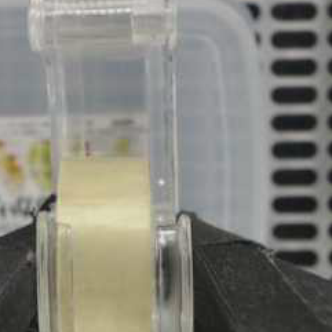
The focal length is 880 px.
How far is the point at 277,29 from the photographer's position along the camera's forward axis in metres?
0.459

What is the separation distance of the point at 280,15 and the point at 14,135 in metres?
0.171

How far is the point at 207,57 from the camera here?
0.380m

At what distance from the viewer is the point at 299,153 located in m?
0.466

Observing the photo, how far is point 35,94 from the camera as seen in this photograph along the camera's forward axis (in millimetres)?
371

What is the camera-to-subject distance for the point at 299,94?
0.466 m

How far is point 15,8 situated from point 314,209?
192mm

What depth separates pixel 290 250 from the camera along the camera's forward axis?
0.462m

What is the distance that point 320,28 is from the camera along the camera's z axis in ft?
1.514

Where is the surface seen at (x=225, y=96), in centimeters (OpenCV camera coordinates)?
(2.5, -3.0, 38.1)

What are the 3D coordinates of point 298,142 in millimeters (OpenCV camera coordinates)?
(70, -12, 466)

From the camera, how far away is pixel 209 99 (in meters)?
0.381

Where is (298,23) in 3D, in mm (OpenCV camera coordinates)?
(68, -73, 460)

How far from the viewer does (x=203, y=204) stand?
0.381m
